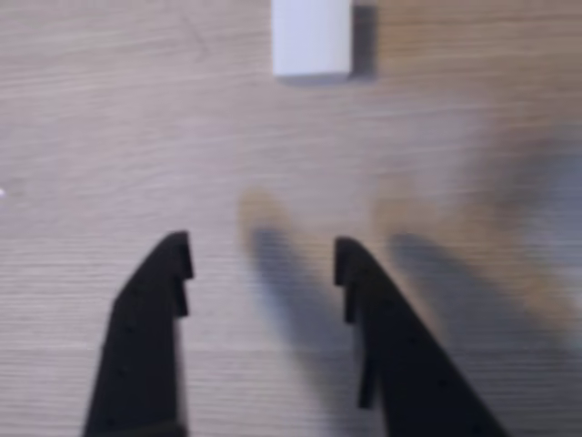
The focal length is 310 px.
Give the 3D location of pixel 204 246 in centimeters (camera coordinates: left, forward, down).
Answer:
(4.0, 14.8, 1.1)

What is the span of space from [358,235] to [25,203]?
0.526ft

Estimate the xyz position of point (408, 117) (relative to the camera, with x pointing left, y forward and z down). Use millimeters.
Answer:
(-52, 137, -45)

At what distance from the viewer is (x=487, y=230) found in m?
0.137

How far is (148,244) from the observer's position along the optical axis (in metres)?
0.150

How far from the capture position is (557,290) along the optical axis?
135 mm

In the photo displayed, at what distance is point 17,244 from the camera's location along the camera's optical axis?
154 millimetres

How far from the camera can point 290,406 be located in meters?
0.147

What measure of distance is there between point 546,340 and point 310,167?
0.423 feet

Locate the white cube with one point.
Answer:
[312, 37]

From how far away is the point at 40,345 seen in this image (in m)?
0.155

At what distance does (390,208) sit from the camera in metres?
0.140

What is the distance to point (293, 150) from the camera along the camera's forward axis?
14.2 centimetres

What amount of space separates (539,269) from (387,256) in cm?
6.4
